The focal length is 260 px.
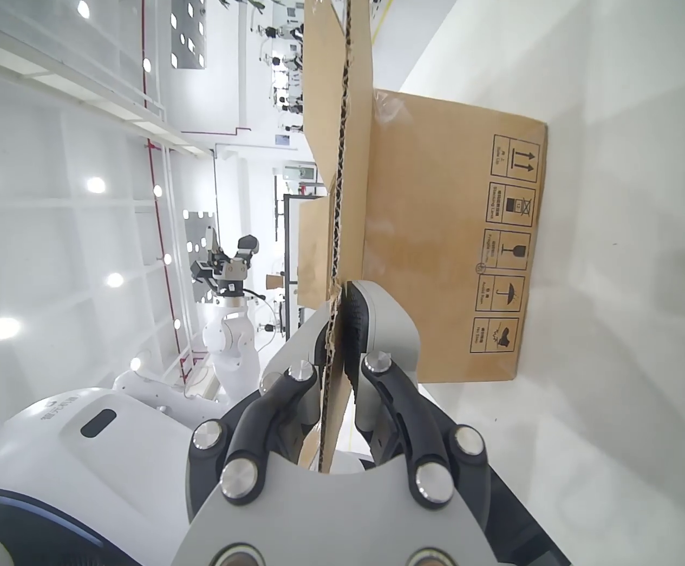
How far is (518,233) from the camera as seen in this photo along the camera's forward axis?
0.246 metres

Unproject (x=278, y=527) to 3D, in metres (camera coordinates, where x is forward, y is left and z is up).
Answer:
(0.059, 0.015, -0.058)

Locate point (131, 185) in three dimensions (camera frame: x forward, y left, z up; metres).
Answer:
(5.017, 4.171, 1.893)

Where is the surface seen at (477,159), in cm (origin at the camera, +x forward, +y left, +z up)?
(23.3, -12.0, 10.8)

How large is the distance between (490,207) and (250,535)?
0.891 ft

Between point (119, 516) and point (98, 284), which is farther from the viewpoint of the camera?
point (98, 284)

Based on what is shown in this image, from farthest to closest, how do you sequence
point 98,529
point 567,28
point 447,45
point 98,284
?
point 98,284 → point 447,45 → point 98,529 → point 567,28

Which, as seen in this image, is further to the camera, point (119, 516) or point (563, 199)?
point (119, 516)

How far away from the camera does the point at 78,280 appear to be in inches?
155.40

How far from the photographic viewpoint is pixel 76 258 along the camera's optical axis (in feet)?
12.829

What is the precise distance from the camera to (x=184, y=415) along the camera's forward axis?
598 millimetres

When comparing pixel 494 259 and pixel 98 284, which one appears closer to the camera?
pixel 494 259

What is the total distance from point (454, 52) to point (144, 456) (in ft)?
2.514

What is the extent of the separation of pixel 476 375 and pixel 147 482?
44.7cm

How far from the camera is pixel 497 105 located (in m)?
0.294

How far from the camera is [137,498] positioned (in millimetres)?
318

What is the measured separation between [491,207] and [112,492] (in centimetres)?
55.3

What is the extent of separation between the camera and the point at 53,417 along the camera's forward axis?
1.111 feet

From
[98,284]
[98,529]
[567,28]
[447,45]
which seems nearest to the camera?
[567,28]

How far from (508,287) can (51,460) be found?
58.5cm

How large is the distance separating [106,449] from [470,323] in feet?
1.660

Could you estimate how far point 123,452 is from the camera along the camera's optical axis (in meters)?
0.355

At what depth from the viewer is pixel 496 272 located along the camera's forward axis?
0.821 ft
